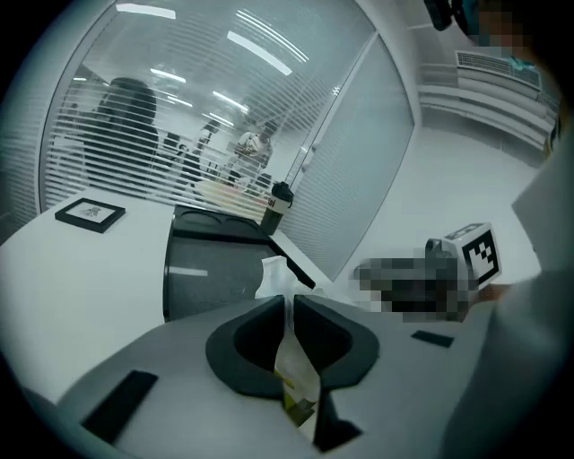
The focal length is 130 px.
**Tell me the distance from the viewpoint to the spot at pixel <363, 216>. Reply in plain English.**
Judging by eye, the spot at pixel <363, 216> is 109.9 centimeters from the camera.

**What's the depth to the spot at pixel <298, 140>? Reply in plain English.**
The z-distance from the camera to the spot at pixel <298, 140> is 51.2 centimeters.

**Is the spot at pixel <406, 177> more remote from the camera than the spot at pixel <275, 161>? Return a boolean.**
True

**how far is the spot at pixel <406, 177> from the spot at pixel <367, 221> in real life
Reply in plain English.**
The vector from the spot at pixel <367, 221> to the spot at pixel <406, 177> has a length of 63.4 centimeters.

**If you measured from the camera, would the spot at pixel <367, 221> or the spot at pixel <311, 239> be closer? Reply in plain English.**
In this photo, of the spot at pixel <367, 221> and the spot at pixel <311, 239>, the one closer to the camera is the spot at pixel <311, 239>.

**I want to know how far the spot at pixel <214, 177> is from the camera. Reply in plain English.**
The spot at pixel <214, 177> lies at roughly 42.1 centimeters from the camera.

